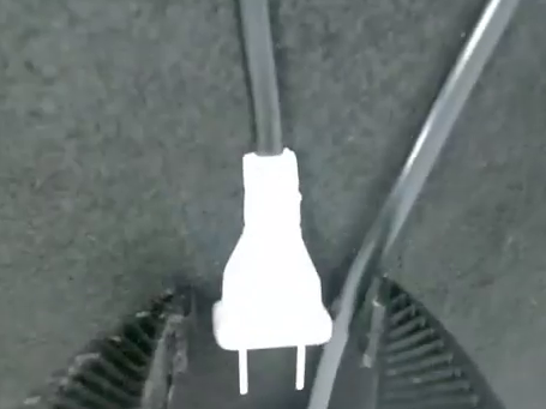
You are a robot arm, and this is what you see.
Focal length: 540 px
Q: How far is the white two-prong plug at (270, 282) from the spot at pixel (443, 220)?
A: 0.039 m
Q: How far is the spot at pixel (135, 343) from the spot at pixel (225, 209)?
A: 0.031 m
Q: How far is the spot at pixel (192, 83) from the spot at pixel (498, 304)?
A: 0.089 m
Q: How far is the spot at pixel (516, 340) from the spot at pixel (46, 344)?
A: 0.112 m
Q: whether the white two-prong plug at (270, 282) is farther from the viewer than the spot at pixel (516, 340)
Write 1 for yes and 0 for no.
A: 0
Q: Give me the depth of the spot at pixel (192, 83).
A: 0.093 m
